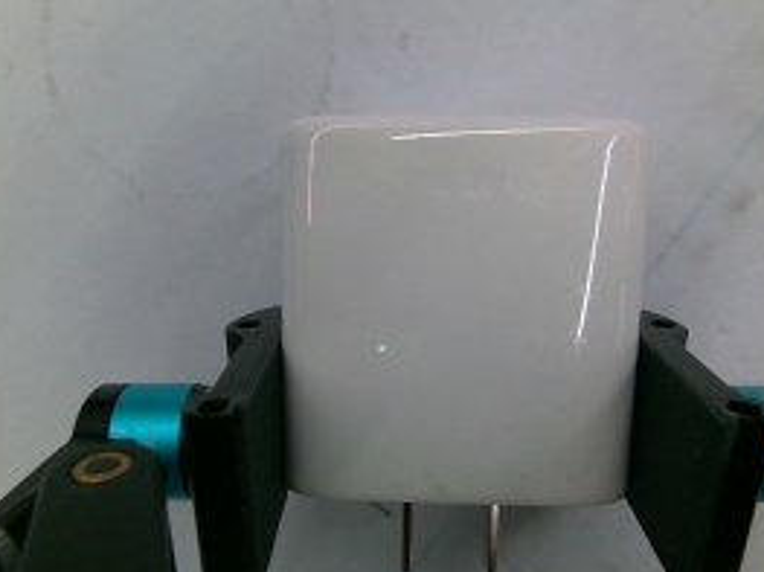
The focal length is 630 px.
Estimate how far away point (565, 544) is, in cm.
11.7
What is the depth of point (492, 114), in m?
0.11
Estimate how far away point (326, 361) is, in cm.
7.5
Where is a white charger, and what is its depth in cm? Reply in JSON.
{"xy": [466, 219], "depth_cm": 7.2}
